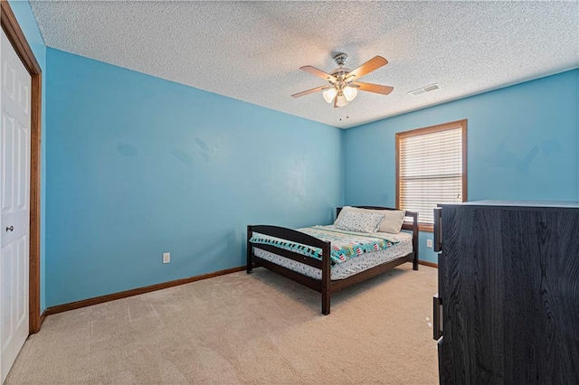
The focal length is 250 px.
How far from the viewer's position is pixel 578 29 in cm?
206

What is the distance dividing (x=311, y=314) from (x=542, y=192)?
2.98 m

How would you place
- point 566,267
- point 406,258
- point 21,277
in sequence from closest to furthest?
point 566,267 < point 21,277 < point 406,258

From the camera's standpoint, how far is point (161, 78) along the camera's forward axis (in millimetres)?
2979

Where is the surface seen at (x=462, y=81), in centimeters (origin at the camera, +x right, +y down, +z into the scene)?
(207, -133, 304)

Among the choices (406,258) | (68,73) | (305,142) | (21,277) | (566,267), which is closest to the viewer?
(566,267)

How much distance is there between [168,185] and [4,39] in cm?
176

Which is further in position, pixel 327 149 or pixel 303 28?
pixel 327 149

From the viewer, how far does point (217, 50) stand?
2398 millimetres

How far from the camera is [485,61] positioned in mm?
2570

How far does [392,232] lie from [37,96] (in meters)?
4.25

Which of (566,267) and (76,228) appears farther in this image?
(76,228)

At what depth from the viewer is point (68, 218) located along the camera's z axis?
2.45m

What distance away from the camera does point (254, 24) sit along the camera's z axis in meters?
2.04

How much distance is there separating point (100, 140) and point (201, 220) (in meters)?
1.38

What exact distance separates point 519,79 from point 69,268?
5.29m

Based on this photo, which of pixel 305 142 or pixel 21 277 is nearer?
pixel 21 277

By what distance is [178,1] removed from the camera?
1801mm

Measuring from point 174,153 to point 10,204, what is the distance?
1590 mm

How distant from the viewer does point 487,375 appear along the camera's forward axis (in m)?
0.85

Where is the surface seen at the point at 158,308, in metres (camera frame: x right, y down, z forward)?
(-1.28, 1.14, 2.48)

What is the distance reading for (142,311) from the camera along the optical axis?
95.3 inches

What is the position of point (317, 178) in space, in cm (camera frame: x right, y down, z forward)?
(53, -26, 476)
